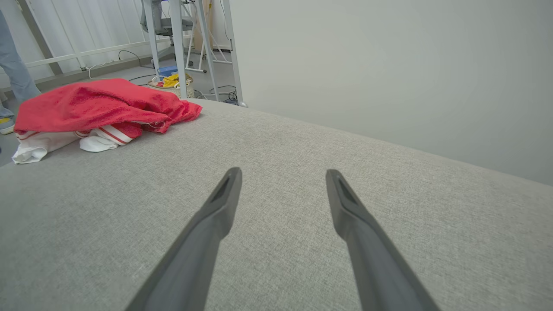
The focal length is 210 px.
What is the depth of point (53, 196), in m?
0.247
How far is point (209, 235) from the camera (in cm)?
7.0
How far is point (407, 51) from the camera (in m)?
0.419
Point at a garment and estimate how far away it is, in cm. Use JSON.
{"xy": [100, 111], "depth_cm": 29.7}
